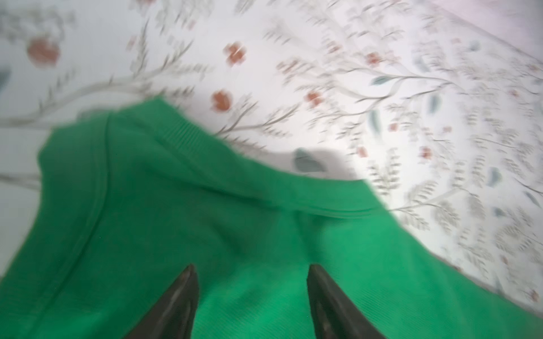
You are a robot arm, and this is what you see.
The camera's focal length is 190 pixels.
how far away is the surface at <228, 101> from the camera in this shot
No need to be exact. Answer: The surface at <228, 101> sits 0.14 meters from the camera.
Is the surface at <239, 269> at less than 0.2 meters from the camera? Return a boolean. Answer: true
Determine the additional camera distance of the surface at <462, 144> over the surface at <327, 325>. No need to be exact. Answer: Along the optical axis, the surface at <462, 144> lies beyond the surface at <327, 325> by 0.13 meters.
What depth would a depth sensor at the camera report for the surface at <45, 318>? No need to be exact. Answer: From where the picture was taken, the surface at <45, 318> is about 0.09 meters away.
